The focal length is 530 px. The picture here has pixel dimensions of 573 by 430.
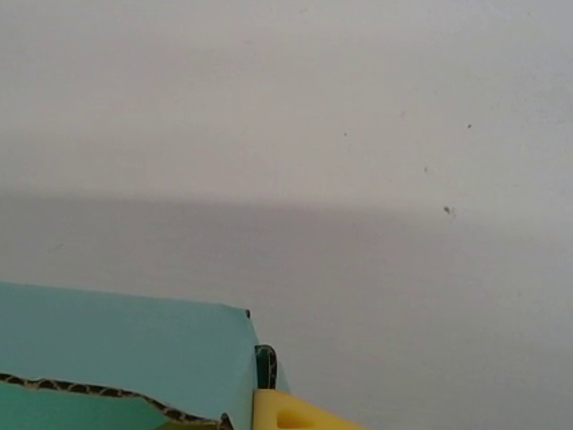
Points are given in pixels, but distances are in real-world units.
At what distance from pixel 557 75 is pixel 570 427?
0.15 m

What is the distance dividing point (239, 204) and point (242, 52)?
0.292 ft

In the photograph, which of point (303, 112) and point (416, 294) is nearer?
point (416, 294)

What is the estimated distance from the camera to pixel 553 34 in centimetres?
26.5

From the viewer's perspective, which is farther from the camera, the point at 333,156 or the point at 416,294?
the point at 333,156

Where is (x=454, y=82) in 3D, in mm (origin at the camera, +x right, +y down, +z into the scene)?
(77, -61, 255)

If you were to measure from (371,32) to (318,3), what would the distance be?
0.04 m

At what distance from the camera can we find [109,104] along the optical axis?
0.861ft

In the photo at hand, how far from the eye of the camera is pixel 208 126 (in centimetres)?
25.2

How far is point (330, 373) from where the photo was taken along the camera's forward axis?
196mm

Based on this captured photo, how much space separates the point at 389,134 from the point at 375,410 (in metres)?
0.12

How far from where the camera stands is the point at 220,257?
22.0 cm

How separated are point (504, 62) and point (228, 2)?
0.14 m

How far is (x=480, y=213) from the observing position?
8.78 inches

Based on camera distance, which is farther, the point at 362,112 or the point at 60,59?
the point at 60,59

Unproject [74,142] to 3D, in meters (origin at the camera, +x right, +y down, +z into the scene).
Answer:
(-0.104, -0.035, 0.253)

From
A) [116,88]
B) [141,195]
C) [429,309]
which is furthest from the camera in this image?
[116,88]

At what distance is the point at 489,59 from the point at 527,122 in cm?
3.8

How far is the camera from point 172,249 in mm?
223

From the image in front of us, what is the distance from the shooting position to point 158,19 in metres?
0.29

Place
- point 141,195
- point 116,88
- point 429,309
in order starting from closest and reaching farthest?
point 429,309, point 141,195, point 116,88

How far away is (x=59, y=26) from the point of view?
0.958 ft

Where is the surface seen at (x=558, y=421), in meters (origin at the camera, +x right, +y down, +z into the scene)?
(0.090, 0.069, 0.185)
